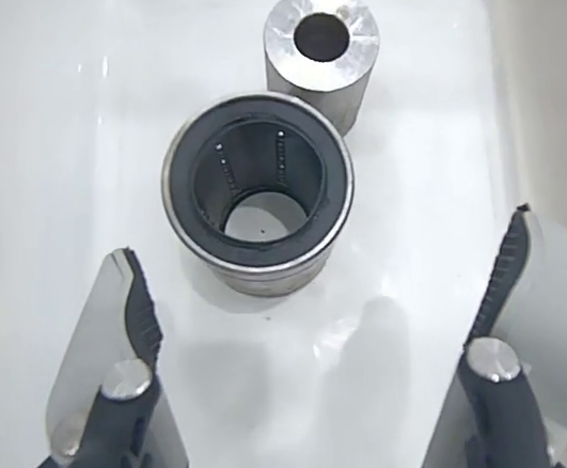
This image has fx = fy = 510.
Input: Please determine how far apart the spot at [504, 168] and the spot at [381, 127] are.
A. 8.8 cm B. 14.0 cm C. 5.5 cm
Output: C.
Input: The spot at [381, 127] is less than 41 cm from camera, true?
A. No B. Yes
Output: B.
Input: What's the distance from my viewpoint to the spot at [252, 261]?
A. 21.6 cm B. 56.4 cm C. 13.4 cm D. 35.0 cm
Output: C.
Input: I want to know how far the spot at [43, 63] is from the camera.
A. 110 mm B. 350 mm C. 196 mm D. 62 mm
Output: C.
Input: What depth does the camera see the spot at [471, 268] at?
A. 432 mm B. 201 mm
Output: B.
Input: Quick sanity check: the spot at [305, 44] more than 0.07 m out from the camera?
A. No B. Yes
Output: B.
